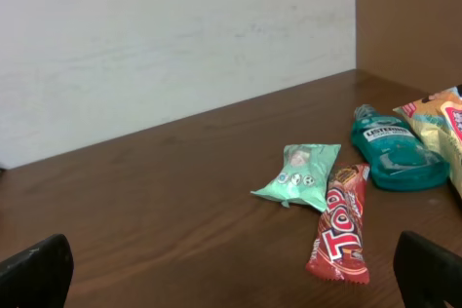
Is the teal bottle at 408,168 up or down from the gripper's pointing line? down
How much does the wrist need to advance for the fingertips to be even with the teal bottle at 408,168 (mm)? 233
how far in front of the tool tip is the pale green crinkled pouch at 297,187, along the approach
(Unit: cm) 22.8
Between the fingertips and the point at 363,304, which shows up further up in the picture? the fingertips
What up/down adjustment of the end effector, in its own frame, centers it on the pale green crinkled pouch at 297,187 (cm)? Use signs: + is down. +11.2
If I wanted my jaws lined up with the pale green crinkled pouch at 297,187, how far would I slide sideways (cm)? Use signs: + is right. +7.4
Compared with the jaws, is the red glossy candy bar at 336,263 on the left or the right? right
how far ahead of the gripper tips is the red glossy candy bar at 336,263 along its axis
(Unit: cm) 13.5
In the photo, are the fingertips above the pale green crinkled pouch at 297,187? no
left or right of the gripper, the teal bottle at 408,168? right
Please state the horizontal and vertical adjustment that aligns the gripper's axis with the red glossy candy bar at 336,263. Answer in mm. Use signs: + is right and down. (+92, +132)
